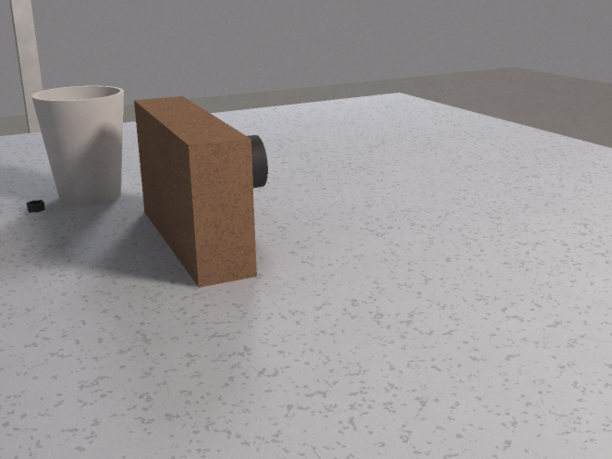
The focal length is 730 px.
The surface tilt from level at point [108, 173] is 83 degrees.
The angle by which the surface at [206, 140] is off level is 2 degrees.
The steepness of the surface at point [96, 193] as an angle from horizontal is 83 degrees.
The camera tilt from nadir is 70 degrees.
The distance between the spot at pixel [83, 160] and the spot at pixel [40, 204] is 0.053 meters.
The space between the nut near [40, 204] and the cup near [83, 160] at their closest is 0.015 meters.
